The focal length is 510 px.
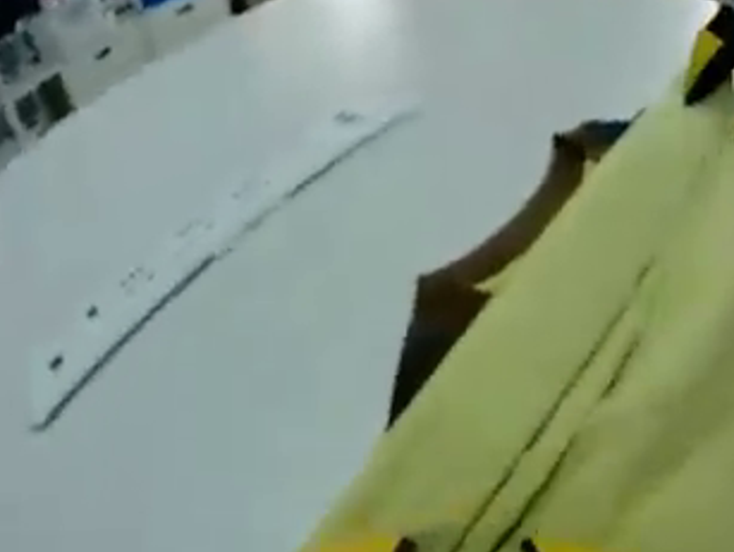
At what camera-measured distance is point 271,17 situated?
70.4 cm

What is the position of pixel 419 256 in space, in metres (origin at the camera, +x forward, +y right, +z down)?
(0.216, 0.022, -0.008)

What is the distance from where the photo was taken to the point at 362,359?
0.18 m

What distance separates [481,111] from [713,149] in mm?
144

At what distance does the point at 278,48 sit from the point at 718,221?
0.51m

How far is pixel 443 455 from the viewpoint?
13.5cm

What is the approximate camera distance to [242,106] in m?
0.42

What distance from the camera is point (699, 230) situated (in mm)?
175

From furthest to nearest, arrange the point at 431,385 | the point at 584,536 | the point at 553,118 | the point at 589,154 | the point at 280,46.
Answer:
1. the point at 280,46
2. the point at 553,118
3. the point at 589,154
4. the point at 431,385
5. the point at 584,536

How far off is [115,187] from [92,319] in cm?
16.7

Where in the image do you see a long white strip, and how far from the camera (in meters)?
[194,242], 0.274 meters

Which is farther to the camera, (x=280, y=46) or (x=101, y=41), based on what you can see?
(x=101, y=41)

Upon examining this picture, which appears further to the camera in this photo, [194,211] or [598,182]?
[194,211]

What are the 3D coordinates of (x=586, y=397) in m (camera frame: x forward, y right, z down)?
(0.137, 0.065, 0.036)

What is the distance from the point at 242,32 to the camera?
26.83 inches

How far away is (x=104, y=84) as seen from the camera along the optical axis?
1.78 m

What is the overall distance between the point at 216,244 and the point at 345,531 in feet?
0.59

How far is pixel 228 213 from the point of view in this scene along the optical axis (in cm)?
28.6

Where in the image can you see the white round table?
[15,505]
